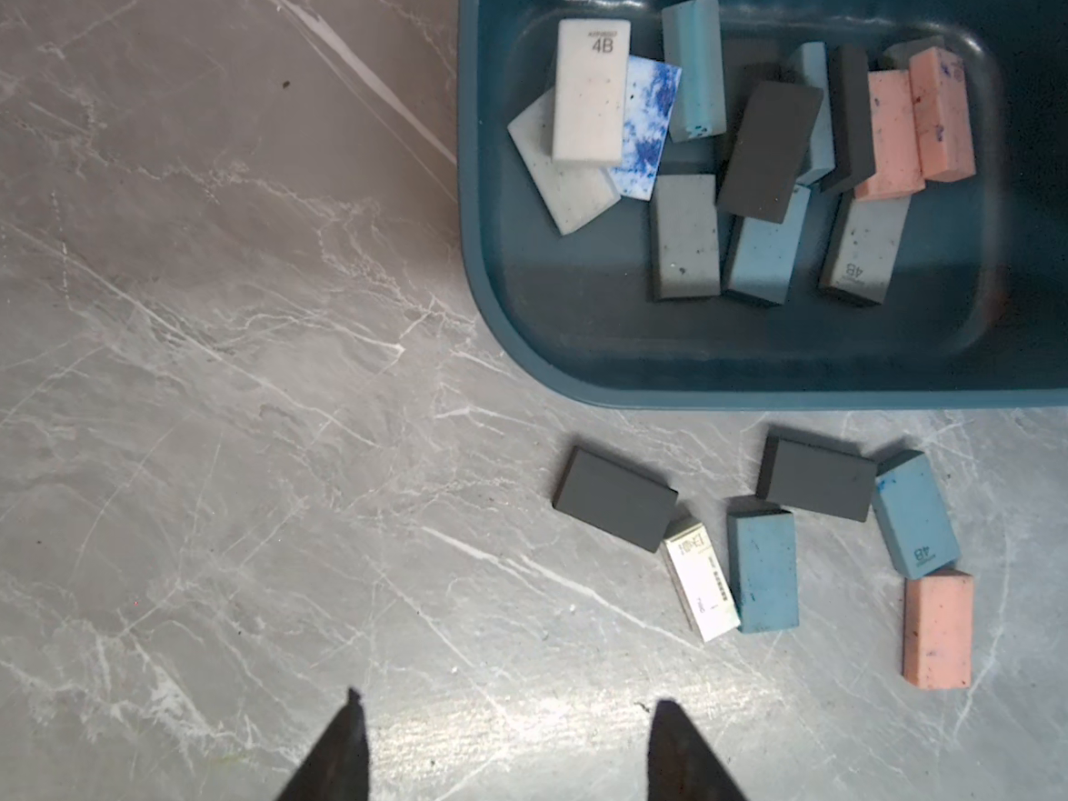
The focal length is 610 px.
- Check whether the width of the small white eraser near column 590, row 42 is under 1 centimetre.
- No
